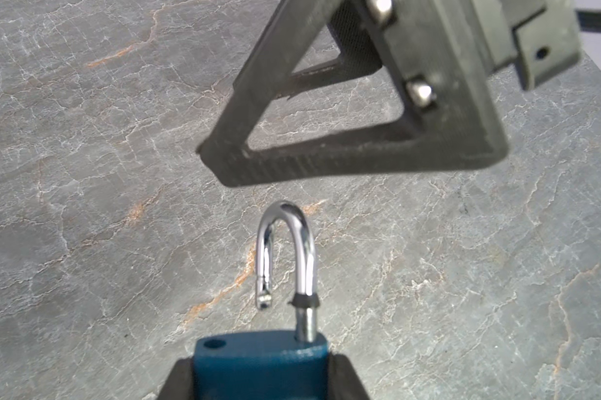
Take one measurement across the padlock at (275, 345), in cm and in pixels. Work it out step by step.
True size: about 3.6 cm
Opposite edges: (196, 345), (327, 345)
Size in the image = 327 - 196 = 131 px
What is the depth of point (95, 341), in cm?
26.4
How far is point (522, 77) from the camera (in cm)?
9.2
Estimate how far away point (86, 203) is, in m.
0.30
